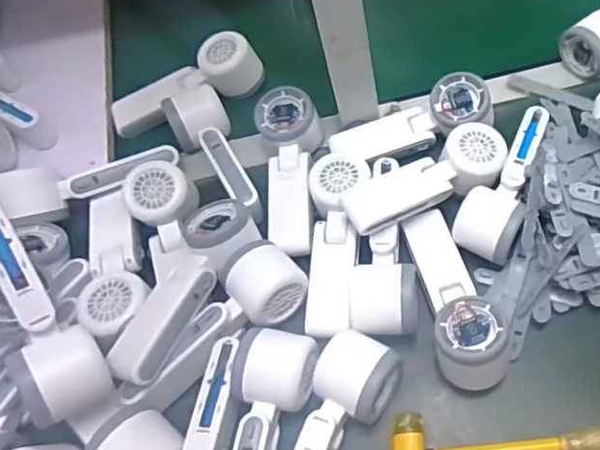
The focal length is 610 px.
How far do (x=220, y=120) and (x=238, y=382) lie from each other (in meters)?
0.274

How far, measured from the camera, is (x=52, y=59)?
71.2cm

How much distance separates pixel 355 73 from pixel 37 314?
1.039 feet

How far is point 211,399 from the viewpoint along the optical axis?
19.29 inches

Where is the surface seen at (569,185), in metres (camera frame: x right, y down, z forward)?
(0.234, -0.034, 0.495)

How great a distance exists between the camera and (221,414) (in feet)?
1.593

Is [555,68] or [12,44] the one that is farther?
[12,44]

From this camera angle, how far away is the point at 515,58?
0.857 meters

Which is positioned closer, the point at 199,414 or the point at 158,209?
the point at 199,414

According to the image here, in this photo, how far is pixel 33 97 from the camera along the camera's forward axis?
0.678m

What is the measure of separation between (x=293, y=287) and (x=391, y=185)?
0.123 meters

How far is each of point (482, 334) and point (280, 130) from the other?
271mm

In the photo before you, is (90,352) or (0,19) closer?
(90,352)

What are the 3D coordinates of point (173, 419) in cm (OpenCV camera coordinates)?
(-9.6, 15.4, 51.4)

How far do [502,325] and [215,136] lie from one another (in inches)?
12.99

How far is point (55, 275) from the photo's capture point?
22.10 inches

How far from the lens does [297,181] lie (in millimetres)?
588

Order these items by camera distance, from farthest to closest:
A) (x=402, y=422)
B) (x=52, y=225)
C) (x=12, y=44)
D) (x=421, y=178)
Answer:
1. (x=12, y=44)
2. (x=52, y=225)
3. (x=421, y=178)
4. (x=402, y=422)

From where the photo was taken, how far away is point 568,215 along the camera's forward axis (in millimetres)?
485

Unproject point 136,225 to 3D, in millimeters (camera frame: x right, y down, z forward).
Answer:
(-144, -1, 592)

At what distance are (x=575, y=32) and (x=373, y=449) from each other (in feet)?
1.504

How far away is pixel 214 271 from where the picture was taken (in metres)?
0.539

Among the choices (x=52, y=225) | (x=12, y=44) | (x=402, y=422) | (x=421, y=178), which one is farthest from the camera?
(x=12, y=44)
